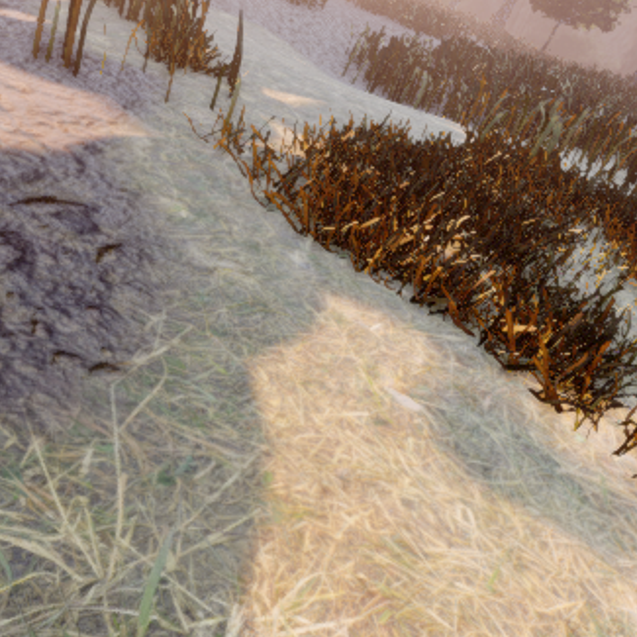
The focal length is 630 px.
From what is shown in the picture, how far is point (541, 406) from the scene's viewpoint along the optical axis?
4358 millimetres

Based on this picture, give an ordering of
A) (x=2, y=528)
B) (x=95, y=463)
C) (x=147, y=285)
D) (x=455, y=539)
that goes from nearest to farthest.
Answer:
(x=2, y=528)
(x=95, y=463)
(x=455, y=539)
(x=147, y=285)

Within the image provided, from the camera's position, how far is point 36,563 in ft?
6.57

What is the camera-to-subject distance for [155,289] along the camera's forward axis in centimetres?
363

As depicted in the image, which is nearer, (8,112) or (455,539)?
(455,539)

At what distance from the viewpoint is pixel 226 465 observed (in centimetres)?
272

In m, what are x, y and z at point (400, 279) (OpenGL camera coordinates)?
(0.60, 0.32, -5.06)

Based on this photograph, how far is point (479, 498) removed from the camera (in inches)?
129

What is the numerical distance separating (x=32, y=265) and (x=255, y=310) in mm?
1359

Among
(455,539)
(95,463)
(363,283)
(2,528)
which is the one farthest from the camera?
(363,283)

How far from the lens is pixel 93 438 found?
2.52 m

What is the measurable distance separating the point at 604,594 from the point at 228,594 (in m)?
1.77

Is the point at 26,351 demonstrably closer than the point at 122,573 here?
No

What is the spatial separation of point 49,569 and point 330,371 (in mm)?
1968

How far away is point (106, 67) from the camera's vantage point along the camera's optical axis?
731 centimetres

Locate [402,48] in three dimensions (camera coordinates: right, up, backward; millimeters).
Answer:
(2722, 9219, -21466)

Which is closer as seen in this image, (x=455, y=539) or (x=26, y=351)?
(x=26, y=351)

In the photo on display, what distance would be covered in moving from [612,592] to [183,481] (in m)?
1.98

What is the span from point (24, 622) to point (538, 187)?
868 centimetres

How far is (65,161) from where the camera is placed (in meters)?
4.62

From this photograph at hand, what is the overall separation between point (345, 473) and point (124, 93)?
5412mm

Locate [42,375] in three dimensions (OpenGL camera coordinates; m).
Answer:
(-1.25, -0.26, -2.69)

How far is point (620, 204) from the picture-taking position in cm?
917
